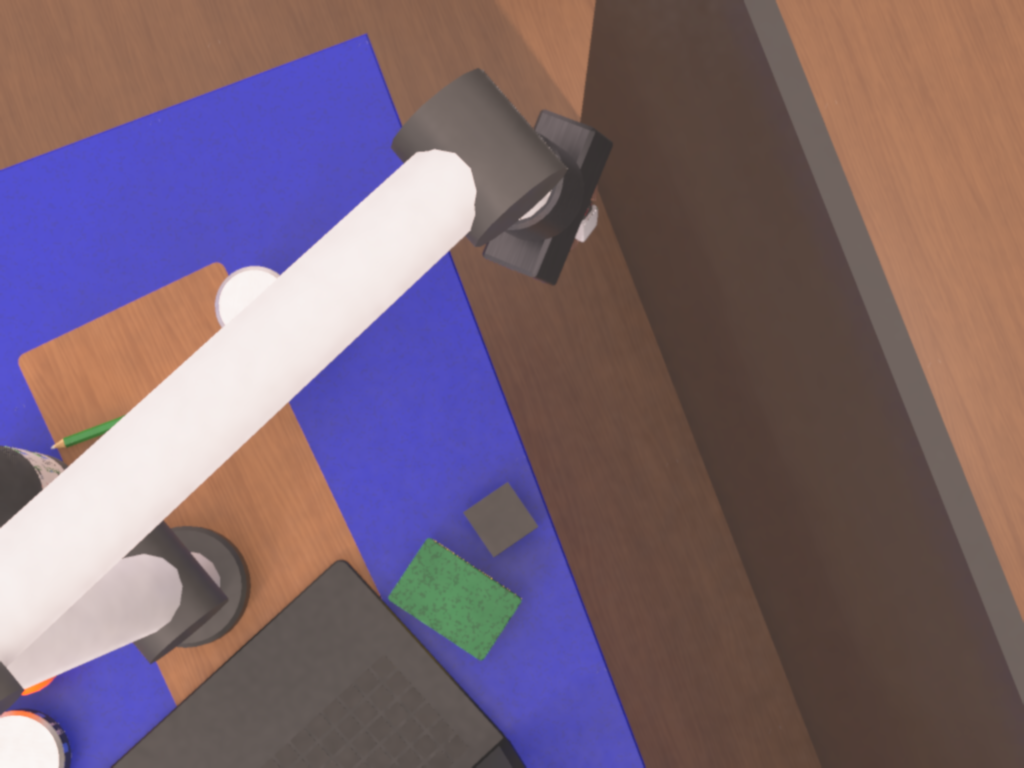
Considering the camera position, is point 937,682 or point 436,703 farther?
point 436,703

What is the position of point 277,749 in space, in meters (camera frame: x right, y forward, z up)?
(-0.205, 1.763, -0.320)

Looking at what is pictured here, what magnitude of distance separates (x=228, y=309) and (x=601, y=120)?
0.830m

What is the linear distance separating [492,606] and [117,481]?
0.626m

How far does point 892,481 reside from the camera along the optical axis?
1.462m

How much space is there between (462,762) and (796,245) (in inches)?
22.52

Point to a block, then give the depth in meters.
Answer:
(500,519), 1.745 meters

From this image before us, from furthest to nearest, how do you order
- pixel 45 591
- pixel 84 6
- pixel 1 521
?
pixel 84 6
pixel 1 521
pixel 45 591

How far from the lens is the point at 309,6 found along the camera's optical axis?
2763mm

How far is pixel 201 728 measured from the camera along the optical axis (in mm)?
1765

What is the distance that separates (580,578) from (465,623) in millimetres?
957

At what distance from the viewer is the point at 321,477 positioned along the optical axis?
1795 millimetres

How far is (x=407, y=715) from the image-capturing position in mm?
1764

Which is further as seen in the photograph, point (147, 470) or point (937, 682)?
point (937, 682)

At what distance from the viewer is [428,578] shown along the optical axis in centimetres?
175.0

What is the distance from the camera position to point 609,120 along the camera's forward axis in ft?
7.614

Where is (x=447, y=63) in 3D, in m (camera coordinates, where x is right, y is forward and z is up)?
(-0.088, 2.755, 0.439)

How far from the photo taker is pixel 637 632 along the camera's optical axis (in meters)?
2.687
